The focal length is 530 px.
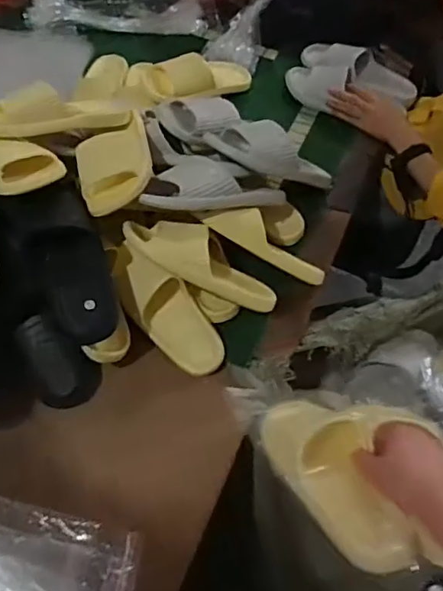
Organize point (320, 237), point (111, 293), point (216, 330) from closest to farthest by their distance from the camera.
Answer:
point (111, 293) < point (216, 330) < point (320, 237)

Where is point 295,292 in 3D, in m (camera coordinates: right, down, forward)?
(0.117, -0.005, 0.850)

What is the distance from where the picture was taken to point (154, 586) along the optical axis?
760mm

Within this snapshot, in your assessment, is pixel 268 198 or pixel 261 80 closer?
pixel 268 198

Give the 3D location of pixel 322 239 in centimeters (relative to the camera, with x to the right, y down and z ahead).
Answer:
(18.7, -10.5, 98.7)

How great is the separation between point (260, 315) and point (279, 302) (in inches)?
1.50

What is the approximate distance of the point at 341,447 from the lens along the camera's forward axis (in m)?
0.632

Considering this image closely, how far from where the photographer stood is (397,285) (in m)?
1.867

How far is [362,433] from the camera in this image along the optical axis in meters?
0.645

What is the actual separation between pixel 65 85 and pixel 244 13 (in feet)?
1.581

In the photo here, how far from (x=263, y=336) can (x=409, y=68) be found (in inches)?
36.58

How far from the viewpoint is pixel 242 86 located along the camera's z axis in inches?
45.38

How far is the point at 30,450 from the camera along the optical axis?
76.2 cm

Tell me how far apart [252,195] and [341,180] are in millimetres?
451

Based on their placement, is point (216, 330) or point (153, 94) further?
point (153, 94)

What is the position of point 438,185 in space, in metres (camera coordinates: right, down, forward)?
(0.422, -0.214, 1.038)

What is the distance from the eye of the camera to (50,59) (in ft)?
4.132

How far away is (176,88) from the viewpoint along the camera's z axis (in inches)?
41.54

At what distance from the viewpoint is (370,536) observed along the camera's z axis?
21.06 inches

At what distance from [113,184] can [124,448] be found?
0.394 metres

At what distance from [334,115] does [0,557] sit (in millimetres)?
1024

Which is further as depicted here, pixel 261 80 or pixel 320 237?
pixel 261 80

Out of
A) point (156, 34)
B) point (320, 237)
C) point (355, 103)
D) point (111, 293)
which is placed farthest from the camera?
point (156, 34)
